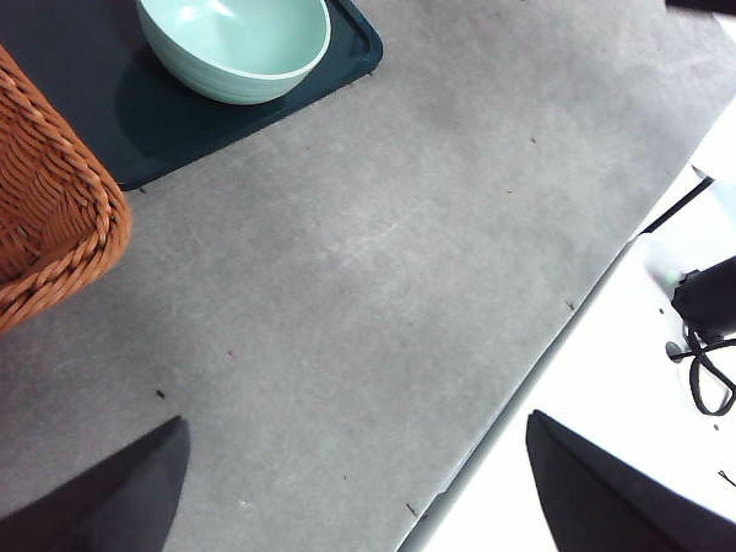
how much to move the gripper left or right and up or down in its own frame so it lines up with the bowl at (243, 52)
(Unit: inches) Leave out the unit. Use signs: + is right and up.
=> -3.3, 3.7
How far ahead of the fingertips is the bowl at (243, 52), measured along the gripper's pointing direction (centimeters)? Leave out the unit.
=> 32.6
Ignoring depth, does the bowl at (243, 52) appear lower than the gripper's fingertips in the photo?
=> no
